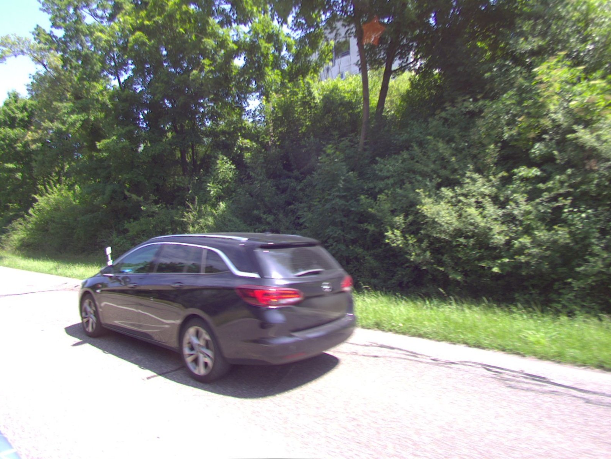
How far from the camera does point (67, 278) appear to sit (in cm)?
1346

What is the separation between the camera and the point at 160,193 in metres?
22.6

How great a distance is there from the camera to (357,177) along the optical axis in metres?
11.2

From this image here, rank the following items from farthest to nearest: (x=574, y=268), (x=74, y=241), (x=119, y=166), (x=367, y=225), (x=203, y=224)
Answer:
(x=74, y=241) → (x=119, y=166) → (x=203, y=224) → (x=367, y=225) → (x=574, y=268)

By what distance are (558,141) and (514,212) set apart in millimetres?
1698

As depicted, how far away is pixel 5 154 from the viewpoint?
106 feet

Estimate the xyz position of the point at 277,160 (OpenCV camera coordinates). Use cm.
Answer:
(-108, -259, 1467)

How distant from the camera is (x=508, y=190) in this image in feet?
26.1

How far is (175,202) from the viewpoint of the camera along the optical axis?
21927 mm

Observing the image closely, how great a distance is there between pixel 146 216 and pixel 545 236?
1898 centimetres

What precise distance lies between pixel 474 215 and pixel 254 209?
28.6 feet

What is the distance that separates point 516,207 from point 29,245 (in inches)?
1269

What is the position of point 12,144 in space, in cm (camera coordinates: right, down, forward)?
(-2643, -741, 3254)

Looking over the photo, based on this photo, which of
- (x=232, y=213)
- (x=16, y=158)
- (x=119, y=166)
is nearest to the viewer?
(x=232, y=213)

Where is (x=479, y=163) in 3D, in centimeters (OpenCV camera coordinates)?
(386, -142, 877)

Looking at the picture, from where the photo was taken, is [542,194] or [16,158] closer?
[542,194]

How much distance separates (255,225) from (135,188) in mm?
11347

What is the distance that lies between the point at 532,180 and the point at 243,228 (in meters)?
9.08

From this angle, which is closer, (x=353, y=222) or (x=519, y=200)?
(x=519, y=200)

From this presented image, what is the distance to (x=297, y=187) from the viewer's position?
46.3ft

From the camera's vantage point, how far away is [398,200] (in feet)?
32.4

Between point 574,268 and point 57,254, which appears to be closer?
point 574,268

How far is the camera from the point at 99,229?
20974 millimetres
